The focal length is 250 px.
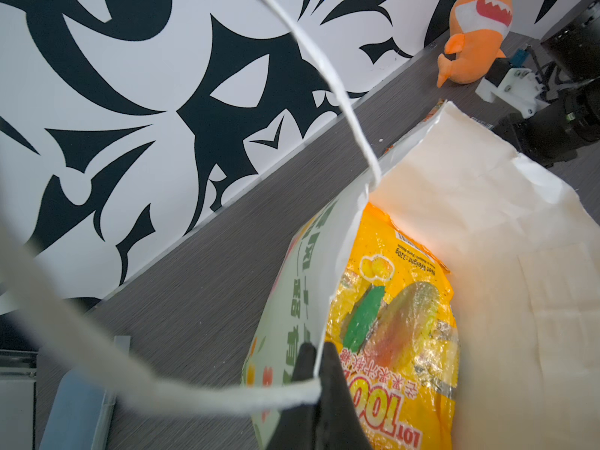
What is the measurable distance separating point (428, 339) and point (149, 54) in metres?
0.454

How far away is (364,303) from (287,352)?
12.5cm

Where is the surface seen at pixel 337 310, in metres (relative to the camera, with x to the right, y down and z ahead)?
(0.033, 0.067, 0.214)

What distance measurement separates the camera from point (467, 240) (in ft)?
0.764

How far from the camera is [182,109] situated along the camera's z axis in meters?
0.398

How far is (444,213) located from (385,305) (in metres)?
0.098

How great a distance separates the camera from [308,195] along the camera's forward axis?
0.466 metres

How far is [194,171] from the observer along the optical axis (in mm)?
469

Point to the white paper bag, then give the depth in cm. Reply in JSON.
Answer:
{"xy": [511, 253], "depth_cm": 20.9}

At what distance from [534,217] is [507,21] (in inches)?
18.62

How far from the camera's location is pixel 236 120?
454 mm

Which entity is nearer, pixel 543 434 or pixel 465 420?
pixel 543 434

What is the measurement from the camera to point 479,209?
0.211 metres

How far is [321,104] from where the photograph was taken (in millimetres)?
528

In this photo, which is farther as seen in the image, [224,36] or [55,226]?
[55,226]

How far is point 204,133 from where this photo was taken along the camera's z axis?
43.7cm

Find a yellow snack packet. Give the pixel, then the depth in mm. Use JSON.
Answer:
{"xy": [394, 312], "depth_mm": 228}

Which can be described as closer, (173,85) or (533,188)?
(533,188)

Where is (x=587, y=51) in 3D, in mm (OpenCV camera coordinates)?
(264, -149, 208)
